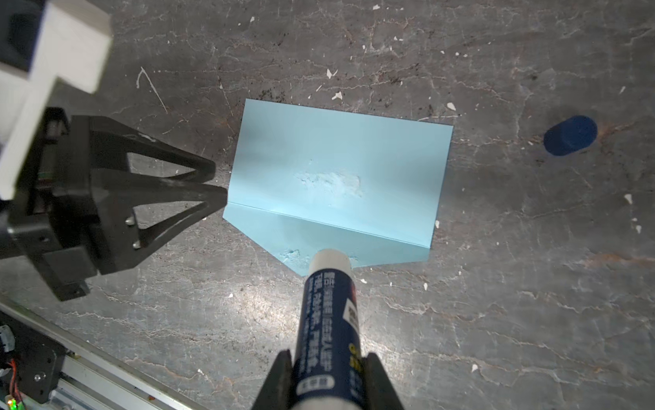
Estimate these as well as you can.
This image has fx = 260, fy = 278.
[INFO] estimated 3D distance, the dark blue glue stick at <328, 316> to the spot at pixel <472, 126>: 22.9 cm
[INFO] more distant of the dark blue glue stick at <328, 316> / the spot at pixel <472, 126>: the spot at pixel <472, 126>
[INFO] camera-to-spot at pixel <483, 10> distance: 25.0 cm
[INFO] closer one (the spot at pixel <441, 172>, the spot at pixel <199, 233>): the spot at pixel <441, 172>
